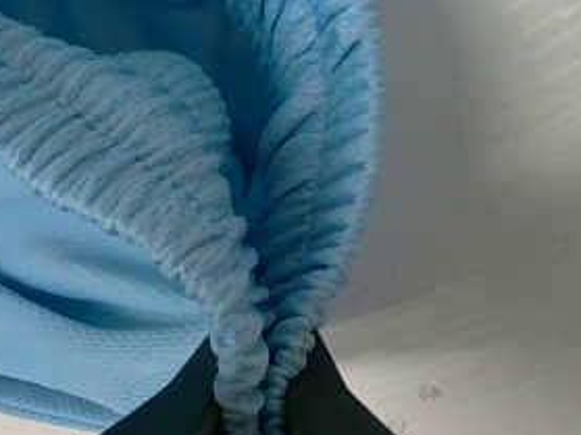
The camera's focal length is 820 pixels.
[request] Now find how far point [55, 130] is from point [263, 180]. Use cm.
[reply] ~3.8 centimeters
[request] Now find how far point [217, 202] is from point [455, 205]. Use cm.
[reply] ~5.8 centimeters
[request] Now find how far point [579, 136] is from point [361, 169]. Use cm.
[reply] ~4.6 centimeters
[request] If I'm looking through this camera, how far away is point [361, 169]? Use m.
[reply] ~0.140 meters
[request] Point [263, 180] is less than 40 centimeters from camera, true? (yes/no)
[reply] Yes
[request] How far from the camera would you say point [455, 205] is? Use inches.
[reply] ~6.7 inches
